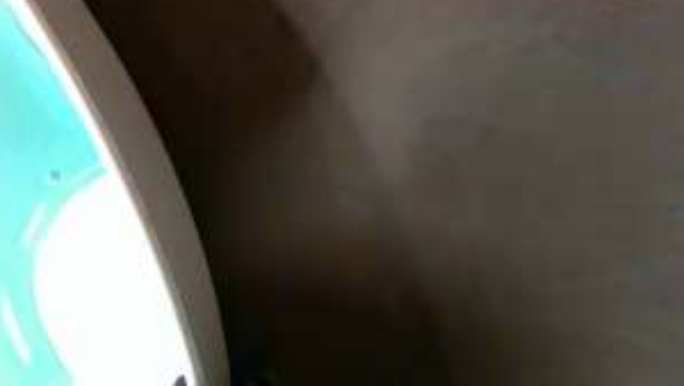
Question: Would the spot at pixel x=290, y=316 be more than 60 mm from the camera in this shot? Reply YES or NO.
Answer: YES

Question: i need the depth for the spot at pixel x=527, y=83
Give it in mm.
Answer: 75 mm

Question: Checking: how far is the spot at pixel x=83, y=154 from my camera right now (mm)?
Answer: 89 mm

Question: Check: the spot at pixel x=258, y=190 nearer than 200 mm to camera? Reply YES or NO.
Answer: YES

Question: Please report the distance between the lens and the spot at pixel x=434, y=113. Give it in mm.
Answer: 79 mm

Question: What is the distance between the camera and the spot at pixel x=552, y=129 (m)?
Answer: 0.076 m

